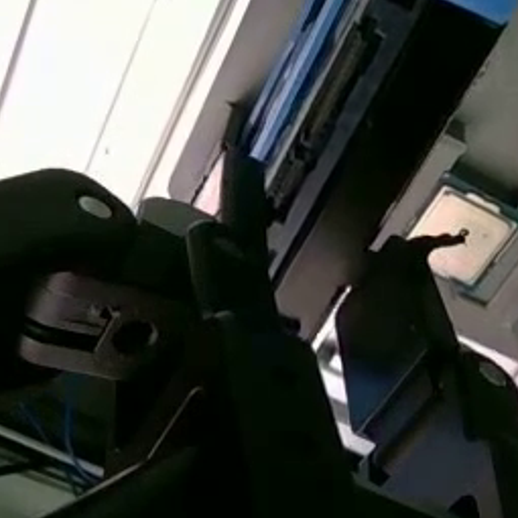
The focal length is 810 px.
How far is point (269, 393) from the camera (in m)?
0.085
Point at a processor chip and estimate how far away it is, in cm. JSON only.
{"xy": [458, 210], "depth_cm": 29.1}
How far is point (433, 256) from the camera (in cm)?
30.0
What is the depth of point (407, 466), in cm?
11.6
